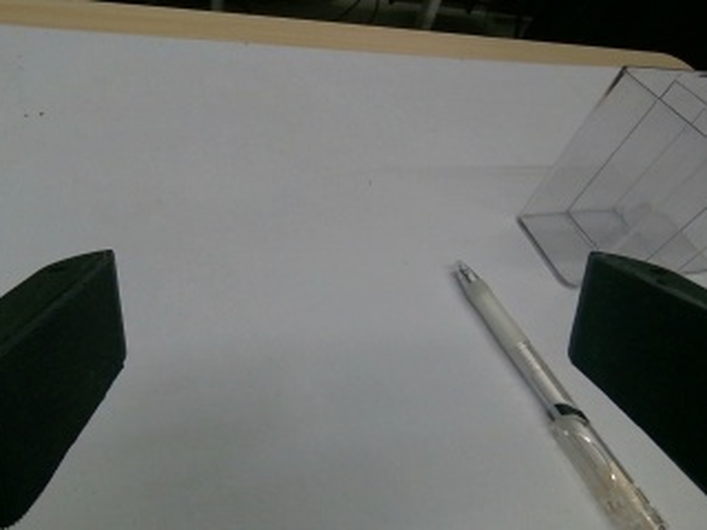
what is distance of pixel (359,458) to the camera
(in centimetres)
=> around 18.3 centimetres
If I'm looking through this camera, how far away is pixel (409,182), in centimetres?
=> around 30.5 centimetres
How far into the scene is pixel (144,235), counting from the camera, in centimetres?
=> around 22.1 centimetres
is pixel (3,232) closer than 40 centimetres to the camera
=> yes
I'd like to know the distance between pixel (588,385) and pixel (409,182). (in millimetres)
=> around 150 millimetres
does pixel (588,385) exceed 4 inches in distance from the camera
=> yes
